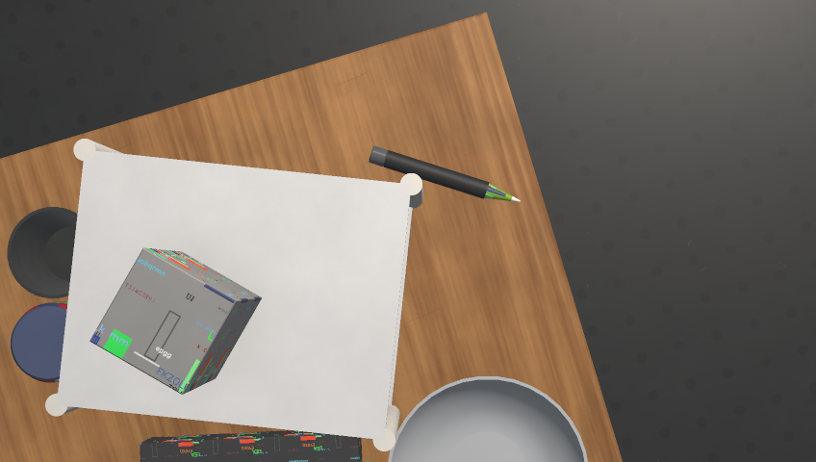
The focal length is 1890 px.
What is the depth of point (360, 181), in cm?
148.2
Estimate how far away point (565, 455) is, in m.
1.729
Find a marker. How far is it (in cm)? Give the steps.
Position in the image: (437, 174)
Endpoints: (370, 153), (519, 201)
Size in pixels = sqrt((519 - 370)^2 + (201 - 153)^2) = 157 px
Real size: about 14.4 cm
Depth = focal length * real size / size in pixels = 1890 * 14.4 / 157 = 173.4 cm
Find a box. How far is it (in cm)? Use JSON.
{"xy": [175, 319], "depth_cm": 127.4}
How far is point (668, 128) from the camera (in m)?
2.423
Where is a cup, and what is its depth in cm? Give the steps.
Position in the image: (43, 251)
Endpoints: (35, 294), (45, 208)
Size in pixels = sqrt((45 - 35)^2 + (294 - 208)^2) = 87 px
Real size: about 7.7 cm
Depth = focal length * real size / size in pixels = 1890 * 7.7 / 87 = 167.3 cm
